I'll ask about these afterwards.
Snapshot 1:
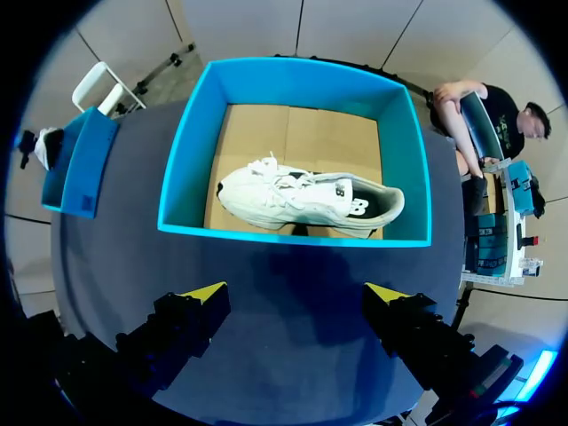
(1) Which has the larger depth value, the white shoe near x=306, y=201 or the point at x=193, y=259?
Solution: the point at x=193, y=259
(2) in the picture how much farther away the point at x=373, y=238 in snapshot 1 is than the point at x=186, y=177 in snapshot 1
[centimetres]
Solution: 10.9 centimeters
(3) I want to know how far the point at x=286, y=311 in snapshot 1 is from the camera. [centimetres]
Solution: 32.6 centimeters
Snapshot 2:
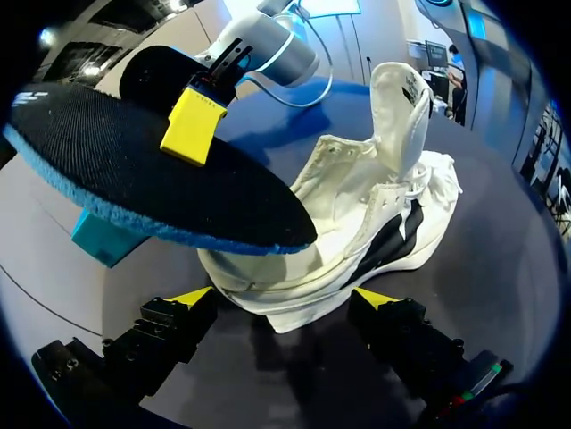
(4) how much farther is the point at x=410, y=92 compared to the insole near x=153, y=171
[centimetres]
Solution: 3.0 centimeters
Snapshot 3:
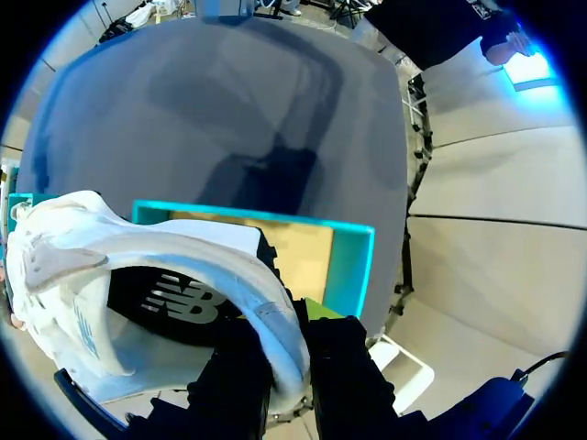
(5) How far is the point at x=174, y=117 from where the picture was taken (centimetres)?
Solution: 32.8 centimeters
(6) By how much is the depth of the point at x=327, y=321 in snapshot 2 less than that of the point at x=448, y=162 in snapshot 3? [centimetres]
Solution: 98.2 centimeters
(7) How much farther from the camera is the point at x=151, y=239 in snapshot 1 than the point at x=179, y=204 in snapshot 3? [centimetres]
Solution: 9.2 centimeters
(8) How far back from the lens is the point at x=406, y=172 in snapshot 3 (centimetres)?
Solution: 48.9 centimeters
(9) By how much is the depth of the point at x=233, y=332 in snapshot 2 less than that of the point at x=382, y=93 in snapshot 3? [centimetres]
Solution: 28.3 centimeters
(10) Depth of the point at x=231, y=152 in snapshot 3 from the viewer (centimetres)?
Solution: 36.9 centimeters
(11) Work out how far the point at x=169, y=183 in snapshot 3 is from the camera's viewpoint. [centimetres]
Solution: 33.9 centimeters
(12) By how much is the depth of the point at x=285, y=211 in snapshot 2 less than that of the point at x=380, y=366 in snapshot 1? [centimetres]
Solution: 23.4 centimeters
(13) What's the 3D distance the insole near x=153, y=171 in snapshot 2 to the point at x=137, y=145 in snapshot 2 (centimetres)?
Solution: 1.6 centimeters
